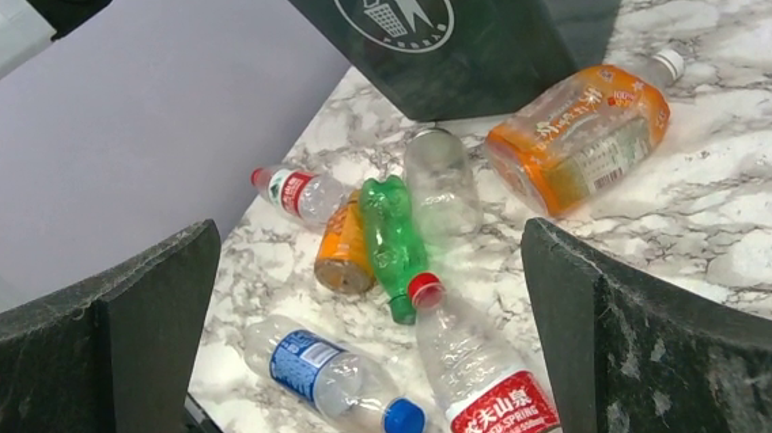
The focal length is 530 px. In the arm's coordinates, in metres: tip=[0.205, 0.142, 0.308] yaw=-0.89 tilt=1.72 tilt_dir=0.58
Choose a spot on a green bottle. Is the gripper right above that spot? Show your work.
Green bottle: pixel (394, 246)
Spot straight below the gripper: below the picture
Offset right in the picture ≈ -0.156 m
Offset up in the picture ≈ 0.251 m
Picture right, in the arm's axes = (cos(yaw), sin(yaw)) = (cos(-0.89), sin(-0.89)) = (0.629, -0.777)
Picture up, in the arm's axes = (-sin(yaw), cos(yaw)) = (0.777, 0.629)
Move = offset right × picture right + offset up × picture up = -0.156 × (0.629, -0.777) + 0.251 × (0.777, 0.629) = (0.097, 0.279) m
Goal = tip + move = (0.205, 0.142) + (0.097, 0.279) = (0.302, 0.421) m
Distance to move = √(0.097² + 0.279²) = 0.295 m
Lined up (within 0.02 m)? 0.295 ≥ 0.02, so no
